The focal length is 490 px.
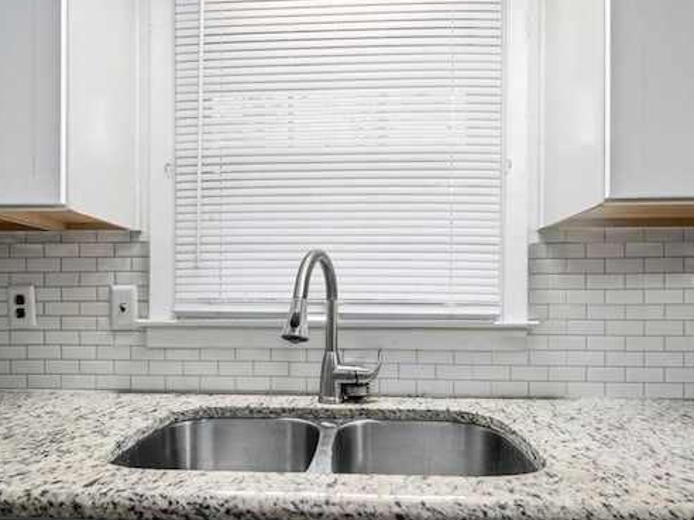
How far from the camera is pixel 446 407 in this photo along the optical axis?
1241 mm

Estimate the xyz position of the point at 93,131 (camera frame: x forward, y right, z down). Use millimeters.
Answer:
(1158, -611, -309)

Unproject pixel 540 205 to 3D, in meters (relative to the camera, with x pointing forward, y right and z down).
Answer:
(1.37, 0.54, -0.15)

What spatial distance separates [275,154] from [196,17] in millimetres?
458

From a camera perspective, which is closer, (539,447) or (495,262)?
(539,447)

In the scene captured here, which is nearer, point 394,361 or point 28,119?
point 28,119

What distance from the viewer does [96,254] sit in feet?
4.55

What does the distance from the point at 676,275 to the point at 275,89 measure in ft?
3.98

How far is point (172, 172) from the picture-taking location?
4.58ft

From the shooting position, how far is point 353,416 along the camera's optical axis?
1224mm

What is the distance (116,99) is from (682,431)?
157cm

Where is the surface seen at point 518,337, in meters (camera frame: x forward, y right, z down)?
(1.35, 0.47, 0.21)

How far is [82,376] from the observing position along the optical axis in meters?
1.38

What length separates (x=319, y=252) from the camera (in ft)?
3.93

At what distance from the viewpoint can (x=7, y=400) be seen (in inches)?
50.0

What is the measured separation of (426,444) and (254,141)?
94 centimetres

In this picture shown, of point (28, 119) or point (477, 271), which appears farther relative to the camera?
point (477, 271)

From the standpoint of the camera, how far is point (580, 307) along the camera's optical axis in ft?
4.45

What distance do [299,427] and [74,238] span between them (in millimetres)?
843

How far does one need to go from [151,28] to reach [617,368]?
1.62 metres

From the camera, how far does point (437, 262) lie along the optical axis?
1365 mm
